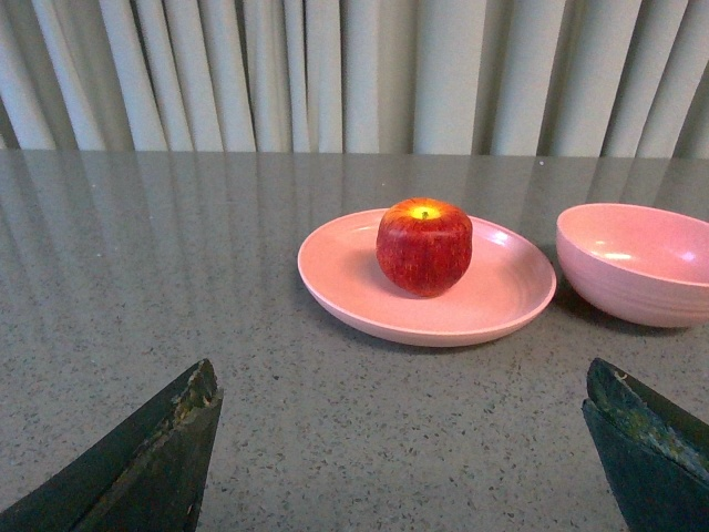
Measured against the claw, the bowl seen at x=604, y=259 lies right.
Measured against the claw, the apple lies right.
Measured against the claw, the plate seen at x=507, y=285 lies right.
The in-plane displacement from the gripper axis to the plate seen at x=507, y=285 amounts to 11 cm right and 11 cm down.
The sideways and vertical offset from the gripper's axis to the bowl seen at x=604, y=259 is 15 cm right and 6 cm down.
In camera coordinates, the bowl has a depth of 28 cm.
